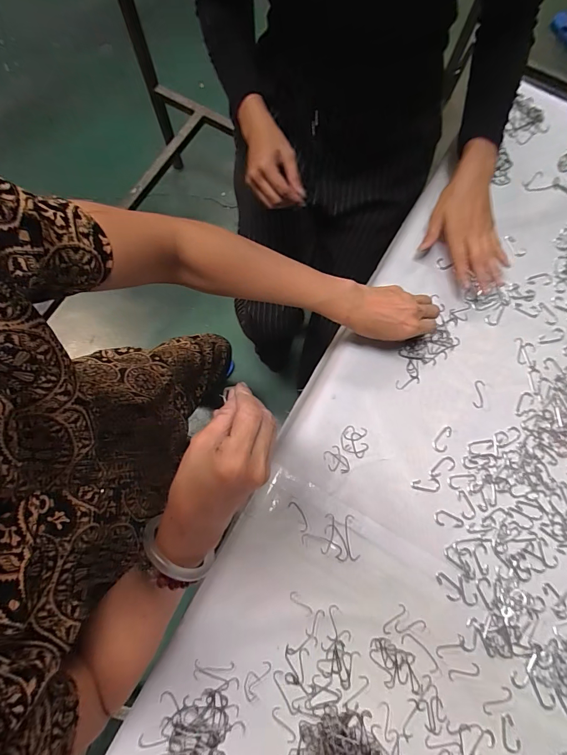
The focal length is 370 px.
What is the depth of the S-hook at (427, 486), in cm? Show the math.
Opposite edges: (410, 486), (440, 486)
Actual size ≈ 3.8 cm
Size in the image = 440 - 410 = 30 px
Distance from the camera = focal length * actual size / size in the image = 370 * 3.8 / 30 = 46.9 cm
